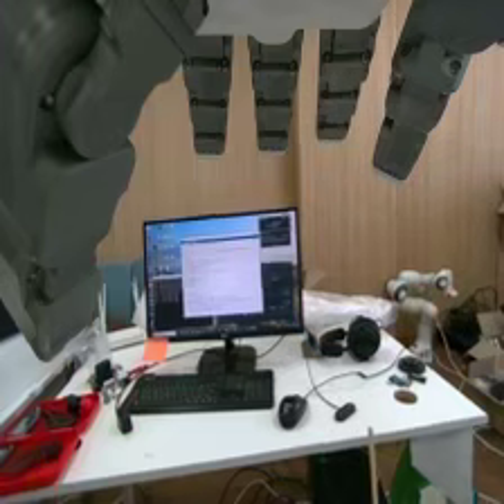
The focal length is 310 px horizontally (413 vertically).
Input: Could you estimate how far the white desk is from the camera? Reply in plain English.
Output: The photo places the white desk at a depth of 30.4 in.
Input: Longest visible extent of the monitor? Reply in plain English.
Output: At its longest, the monitor measures roughly 20.7 in.
Input: what's the real distance the monitor to the white desk
Reply in plain English.
Output: The distance of the monitor from the white desk is about 19.5 in.
